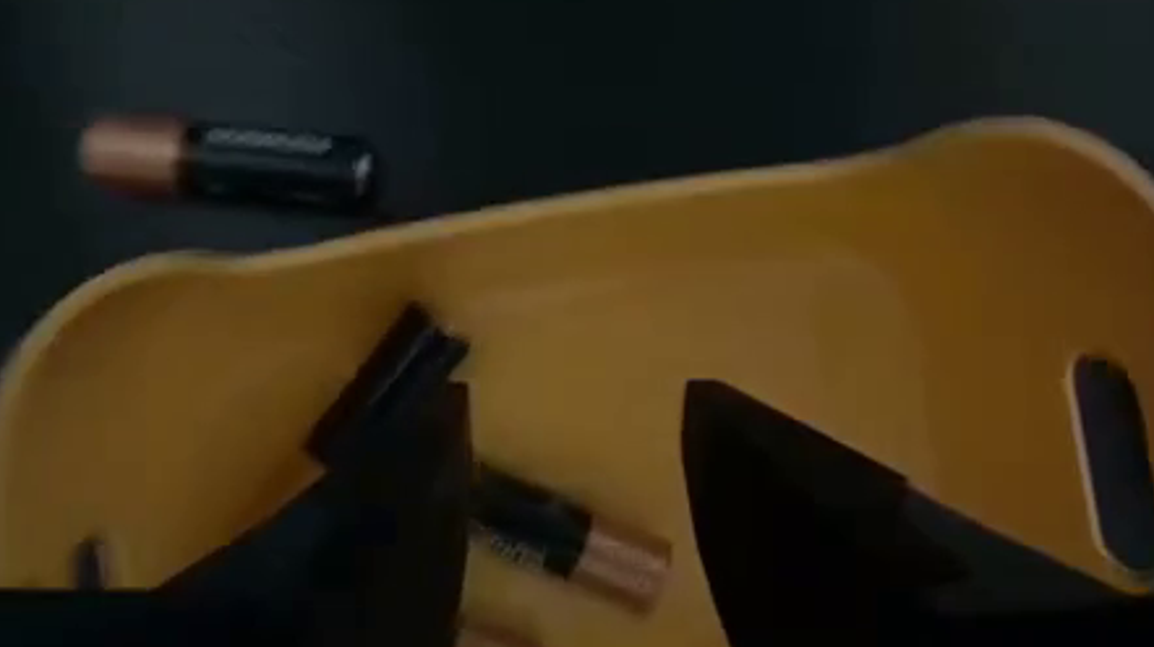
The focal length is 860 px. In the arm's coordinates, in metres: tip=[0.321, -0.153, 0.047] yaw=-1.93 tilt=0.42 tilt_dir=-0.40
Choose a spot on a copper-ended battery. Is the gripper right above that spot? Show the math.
Copper-ended battery: at (560, 543)
Spot straight below the gripper: (542, 384)
Error right in the picture ≈ 0.003 m
Error up in the picture ≈ -0.027 m
Picture right, in the arm's axes = (cos(yaw), sin(yaw)) = (cos(-1.93), sin(-1.93)) = (-0.352, -0.936)
Picture up, in the arm's axes = (-sin(yaw), cos(yaw)) = (0.936, -0.352)
Move = error right × picture right + error up × picture up = 0.003 × (-0.352, -0.936) + (-0.027) × (0.936, -0.352) = (-0.026, 0.007) m
Target = tip + move = (0.321, -0.153) + (-0.026, 0.007) = (0.295, -0.146) m
Distance to move = √((-0.026)² + 0.007²) = 0.027 m
Lined up (within 0.02 m)? 0.027 ≥ 0.02, so no
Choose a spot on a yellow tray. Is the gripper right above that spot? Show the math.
Yellow tray: at (896, 290)
Spot straight below the gripper: (542, 384)
Error right in the picture ≈ 0.063 m
Error up in the picture ≈ 0.017 m
Picture right, in the arm's axes = (cos(yaw), sin(yaw)) = (cos(-1.93), sin(-1.93)) = (-0.352, -0.936)
Picture up, in the arm's axes = (-sin(yaw), cos(yaw)) = (0.936, -0.352)
Move = error right × picture right + error up × picture up = 0.063 × (-0.352, -0.936) + 0.017 × (0.936, -0.352) = (-0.006, -0.065) m
Target = tip + move = (0.321, -0.153) + (-0.006, -0.065) = (0.315, -0.218) m
Distance to move = √((-0.006)² + (-0.065)²) = 0.065 m
Lined up (within 0.02 m)? 0.065 ≥ 0.02, so no
